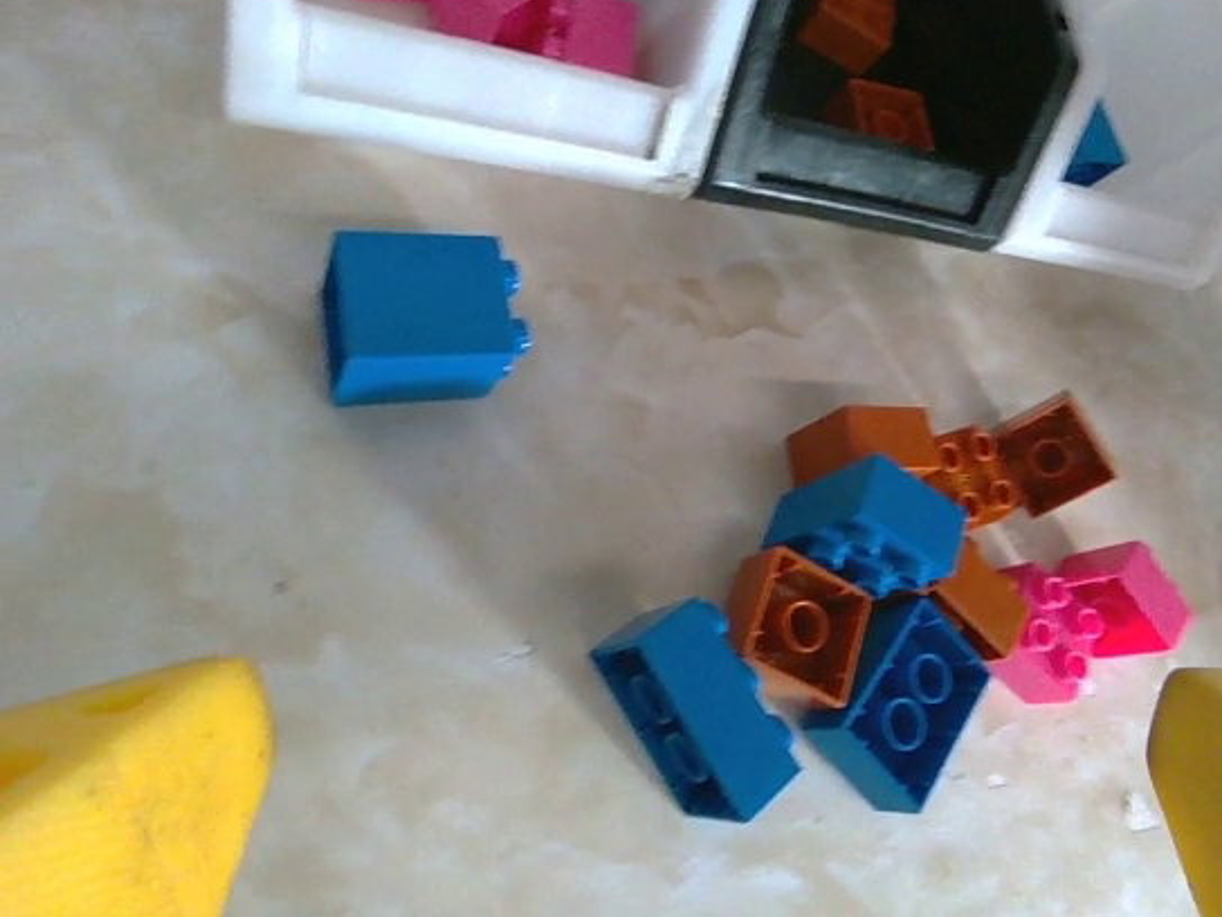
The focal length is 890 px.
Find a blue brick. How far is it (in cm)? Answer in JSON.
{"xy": [922, 677], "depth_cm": 24.9}
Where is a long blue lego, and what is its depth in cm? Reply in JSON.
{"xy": [1101, 153], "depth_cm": 35.4}
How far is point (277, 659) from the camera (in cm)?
19.1
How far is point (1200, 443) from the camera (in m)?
0.38
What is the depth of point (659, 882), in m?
0.21
